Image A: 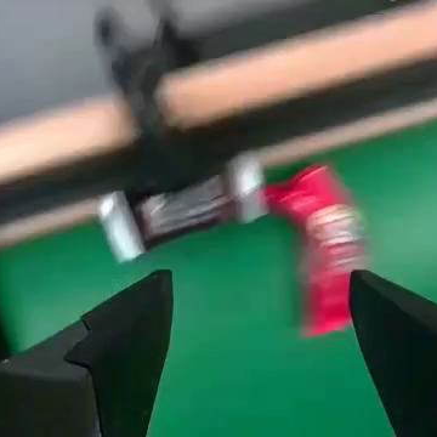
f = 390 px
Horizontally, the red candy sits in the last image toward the right.
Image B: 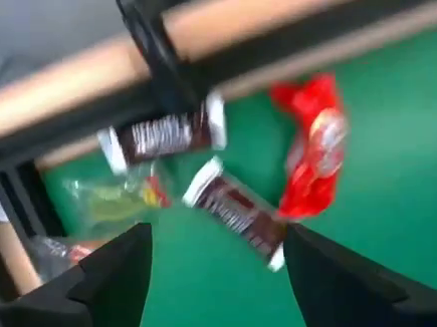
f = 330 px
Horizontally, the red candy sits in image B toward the right.
